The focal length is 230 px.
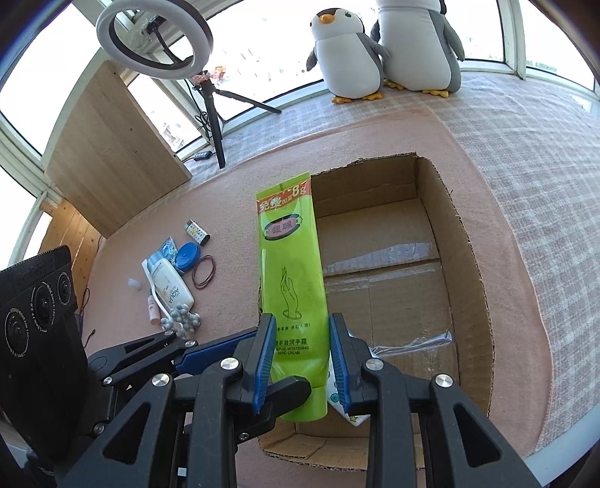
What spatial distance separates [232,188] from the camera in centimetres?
39.3

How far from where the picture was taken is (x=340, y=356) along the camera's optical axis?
0.09 m

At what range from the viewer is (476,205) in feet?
0.67

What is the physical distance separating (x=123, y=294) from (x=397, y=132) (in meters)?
0.65

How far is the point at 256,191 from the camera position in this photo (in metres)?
0.36

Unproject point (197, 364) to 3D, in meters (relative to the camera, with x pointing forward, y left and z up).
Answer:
(0.116, 0.061, -0.061)

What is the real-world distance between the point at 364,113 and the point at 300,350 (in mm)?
413

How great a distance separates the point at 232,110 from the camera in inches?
19.73

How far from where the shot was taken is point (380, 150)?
29.4cm

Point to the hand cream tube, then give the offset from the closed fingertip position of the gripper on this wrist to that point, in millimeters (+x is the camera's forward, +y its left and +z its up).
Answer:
[289, 255], offset (6, 8, 39)

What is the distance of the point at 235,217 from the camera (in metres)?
0.35

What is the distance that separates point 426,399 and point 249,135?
56.0 centimetres

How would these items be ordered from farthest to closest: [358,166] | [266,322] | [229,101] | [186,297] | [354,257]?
[229,101], [186,297], [354,257], [358,166], [266,322]

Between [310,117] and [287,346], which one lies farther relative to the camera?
[310,117]

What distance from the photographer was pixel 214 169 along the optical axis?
0.46m

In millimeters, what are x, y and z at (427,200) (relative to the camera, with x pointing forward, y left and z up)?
(209, -131, 63)

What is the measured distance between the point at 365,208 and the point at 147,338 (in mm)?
250

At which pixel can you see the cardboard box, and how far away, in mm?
[469,263], 139 mm

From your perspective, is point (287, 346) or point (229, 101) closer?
point (287, 346)
